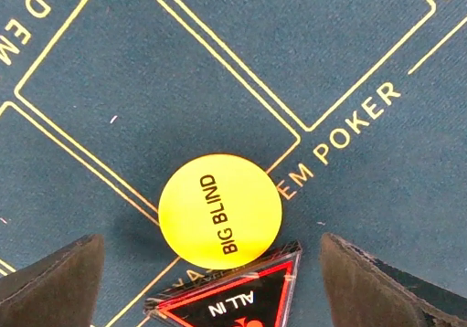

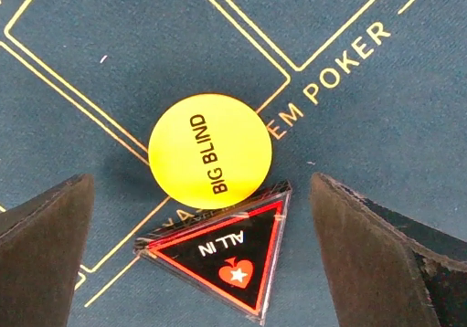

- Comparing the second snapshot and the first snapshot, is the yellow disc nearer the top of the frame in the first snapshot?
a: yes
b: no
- b
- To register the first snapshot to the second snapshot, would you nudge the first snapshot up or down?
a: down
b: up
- b
